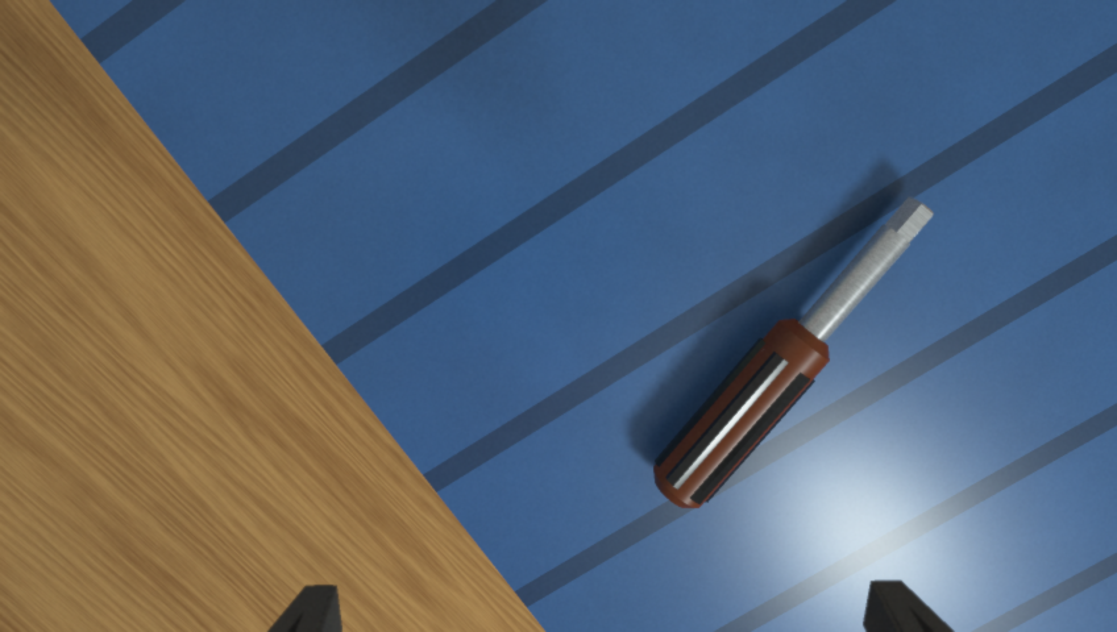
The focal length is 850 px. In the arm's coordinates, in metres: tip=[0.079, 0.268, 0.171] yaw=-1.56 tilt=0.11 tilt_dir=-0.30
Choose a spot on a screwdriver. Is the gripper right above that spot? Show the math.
Screwdriver: pixel (775, 374)
Spot straight below the gripper: (570, 392)
Offset right in the image ≈ 0.055 m
Offset up in the image ≈ 0.010 m
Image right, in the arm's axes = (cos(yaw), sin(yaw)) = (cos(-1.56), sin(-1.56)) = (0.011, -1.000)
Image up, in the arm's axes = (-sin(yaw), cos(yaw)) = (1.000, 0.011)
Move = offset right × image right + offset up × image up = 0.055 × (0.011, -1.000) + 0.010 × (1.000, 0.011) = (0.011, -0.055) m
New position = tip + move = (0.079, 0.268) + (0.011, -0.055) = (0.090, 0.213) m
Distance to move = √(0.011² + (-0.055)²) = 0.056 m
Lined up (within 0.02 m)? 0.056 ≥ 0.02, so no
